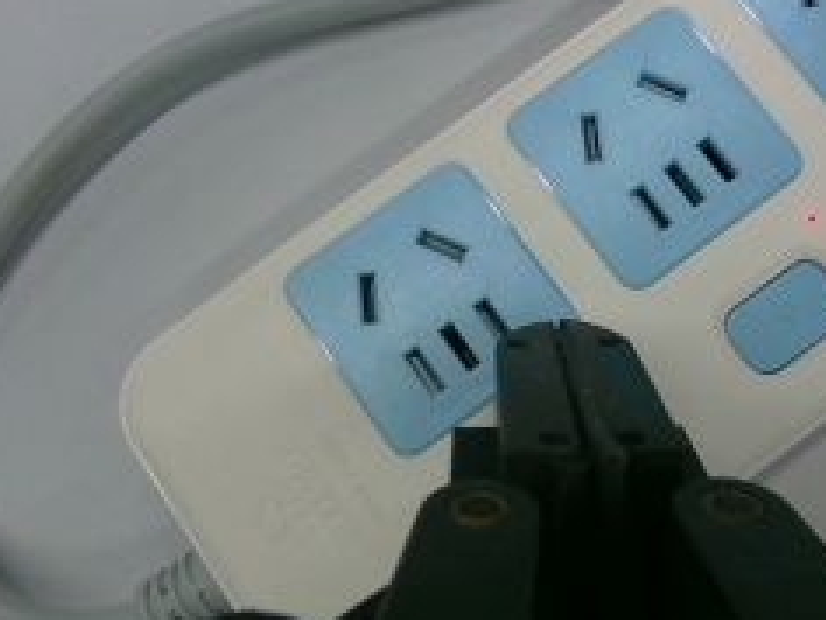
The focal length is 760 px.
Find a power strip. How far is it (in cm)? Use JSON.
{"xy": [771, 173], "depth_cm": 11.6}
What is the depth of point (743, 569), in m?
0.062
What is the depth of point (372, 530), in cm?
11.2
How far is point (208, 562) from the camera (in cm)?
11.3
